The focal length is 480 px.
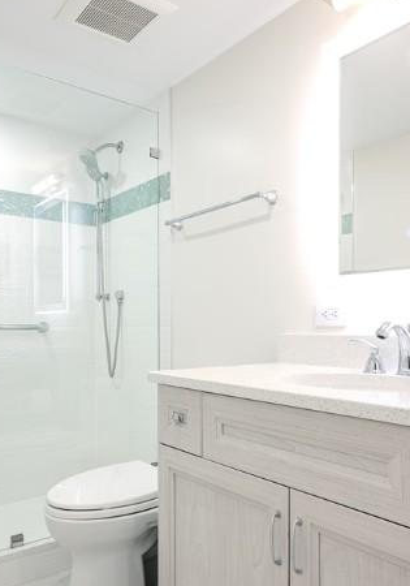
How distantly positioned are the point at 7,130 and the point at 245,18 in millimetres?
1244

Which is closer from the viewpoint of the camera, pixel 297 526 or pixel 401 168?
pixel 297 526

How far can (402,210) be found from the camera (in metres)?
1.50

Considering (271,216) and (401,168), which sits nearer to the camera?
(401,168)

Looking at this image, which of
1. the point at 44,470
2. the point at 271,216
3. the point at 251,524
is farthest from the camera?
the point at 44,470

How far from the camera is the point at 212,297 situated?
2169mm

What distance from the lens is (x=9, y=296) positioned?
2484mm

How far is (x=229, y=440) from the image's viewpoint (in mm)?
1112

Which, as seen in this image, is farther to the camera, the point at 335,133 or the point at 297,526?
the point at 335,133

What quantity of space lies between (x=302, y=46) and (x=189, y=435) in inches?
56.7

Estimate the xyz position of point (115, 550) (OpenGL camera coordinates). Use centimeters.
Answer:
(-31, -88, -156)

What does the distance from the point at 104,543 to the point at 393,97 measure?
66.2 inches

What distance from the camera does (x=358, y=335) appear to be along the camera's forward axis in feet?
5.09

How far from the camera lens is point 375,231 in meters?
1.55

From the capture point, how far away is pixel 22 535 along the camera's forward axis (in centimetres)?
198

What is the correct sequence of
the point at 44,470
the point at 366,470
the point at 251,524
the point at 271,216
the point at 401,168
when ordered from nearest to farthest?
the point at 366,470, the point at 251,524, the point at 401,168, the point at 271,216, the point at 44,470

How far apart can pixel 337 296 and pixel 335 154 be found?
48 centimetres

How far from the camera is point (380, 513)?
0.79 m

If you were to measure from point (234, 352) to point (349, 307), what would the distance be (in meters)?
0.58

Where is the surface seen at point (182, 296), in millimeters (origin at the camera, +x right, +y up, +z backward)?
(-106, -25, -2354)

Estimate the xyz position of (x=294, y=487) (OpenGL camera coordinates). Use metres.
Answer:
(0.18, -0.40, -0.95)

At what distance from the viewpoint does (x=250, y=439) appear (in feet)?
3.47

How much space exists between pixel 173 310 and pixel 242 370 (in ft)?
3.26
